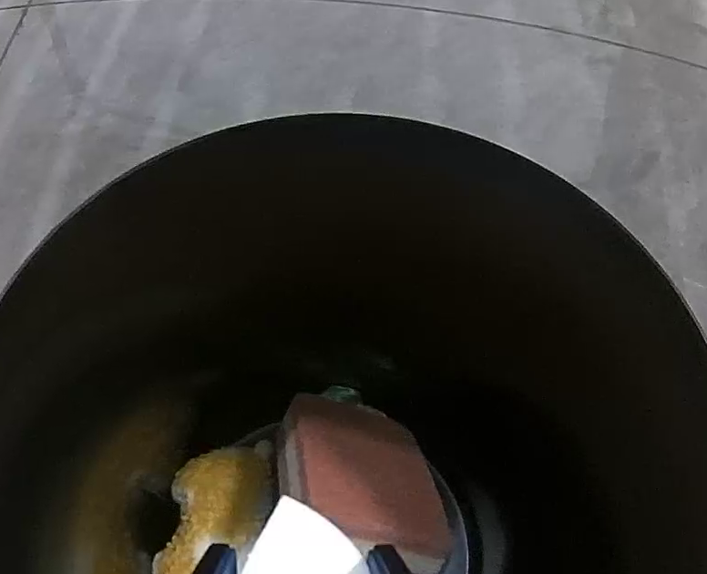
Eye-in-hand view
Of the point at x=101, y=411 and the point at x=198, y=69, the one in front from the camera's view is the point at x=101, y=411.
Between the point at x=433, y=99 and the point at x=598, y=458, the greater distance from the camera belongs to the point at x=433, y=99.
In the depth comparison of the point at x=617, y=162 and the point at x=576, y=261, the closer one is the point at x=576, y=261.
Measured in 3D, the distance from the point at x=617, y=162 to the point at x=576, y=261 is 16.0 inches.
The camera sees the point at x=399, y=35 at a depth of 24.5 inches.
A straight line from the point at x=198, y=69 to the point at x=598, y=458 would be 19.3 inches long.
The actual distance between the point at x=101, y=411 and the point at x=433, y=99 is close to 17.0 inches.
